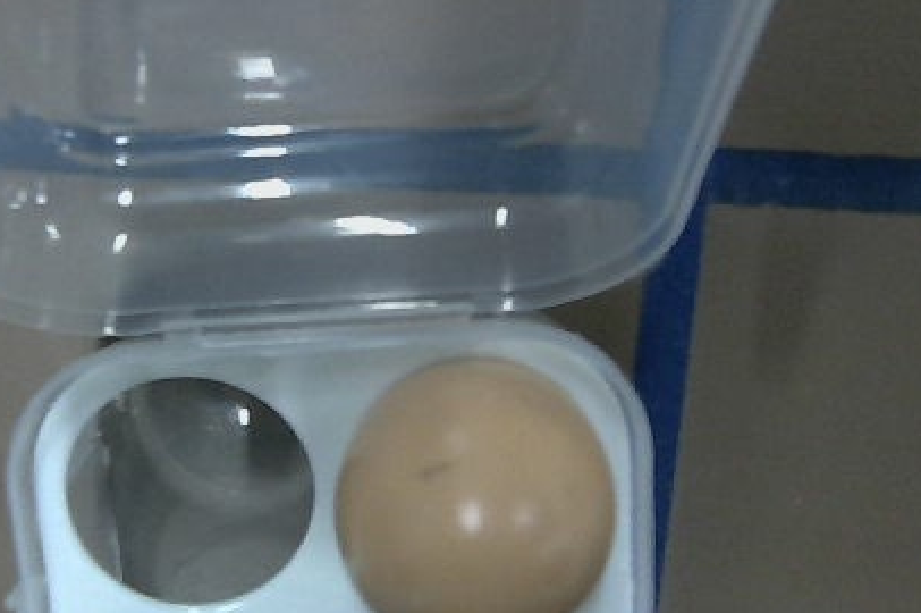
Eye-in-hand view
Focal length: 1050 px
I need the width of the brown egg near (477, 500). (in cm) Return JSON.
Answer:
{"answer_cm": 4.0}
